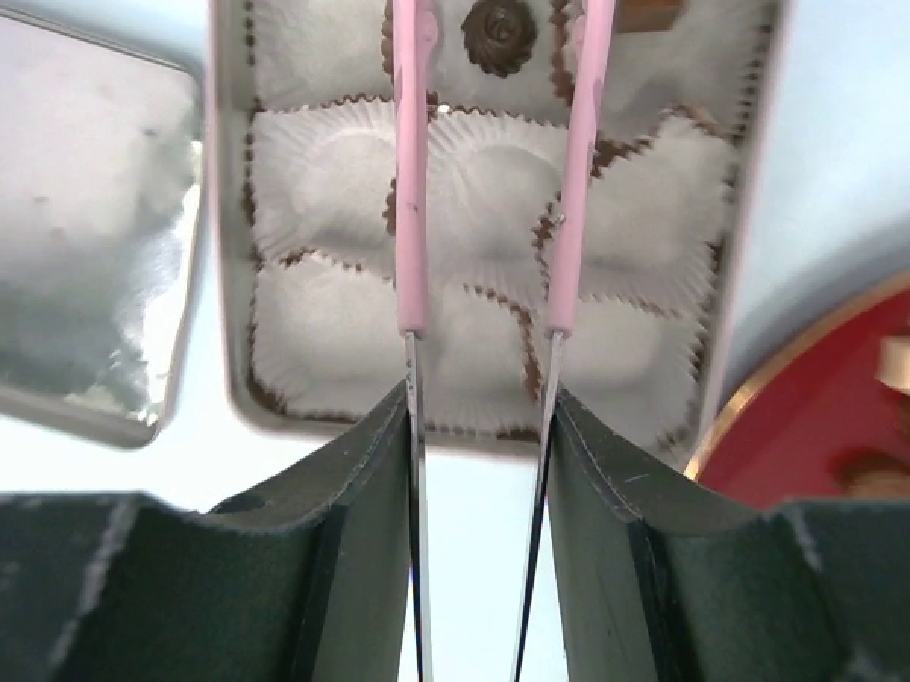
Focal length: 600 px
Depth reading at the brown chocolate at column 498, row 26, in meters? Tell me briefly.
Answer:
That's 0.217 m.
The red plate at column 815, row 409 - right of the hand or not?
Answer:
Yes
What is the projected distance from the fingertips to the red plate at column 815, row 409 along the approach direction, in meters? Tell me briefly.
Answer:
About 0.053 m.
Is the gripper lined up with the brown chocolate at column 498, row 26 to within 0.04 m?
Answer:
Yes
